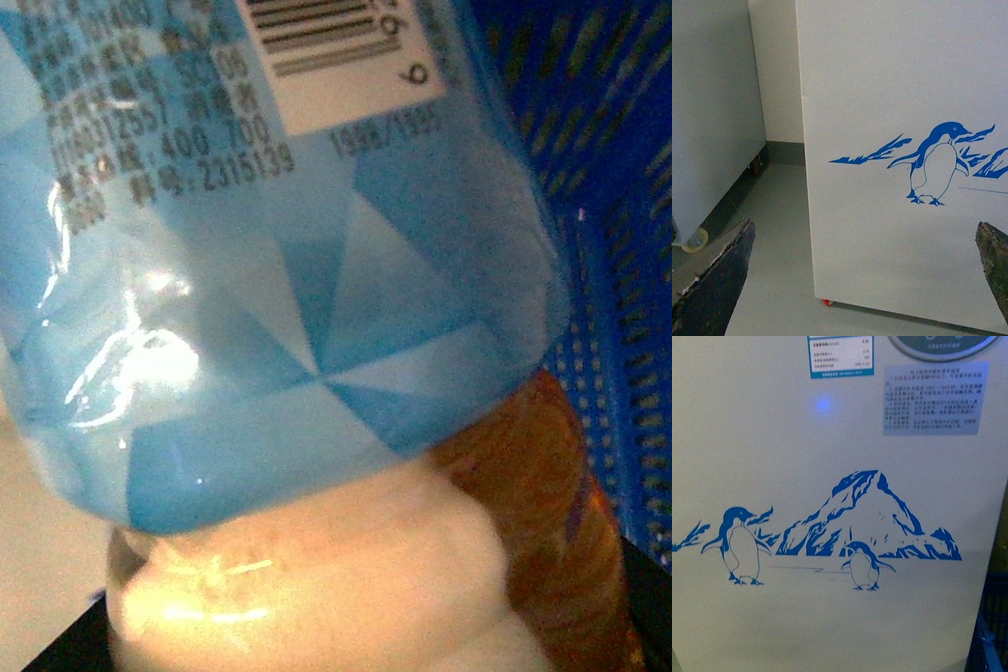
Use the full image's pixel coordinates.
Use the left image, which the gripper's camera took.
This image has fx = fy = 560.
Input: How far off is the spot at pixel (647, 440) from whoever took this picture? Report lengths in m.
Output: ~0.401m
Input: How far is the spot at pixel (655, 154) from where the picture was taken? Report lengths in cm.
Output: ~34.9cm
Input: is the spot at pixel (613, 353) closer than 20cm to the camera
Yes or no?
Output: no
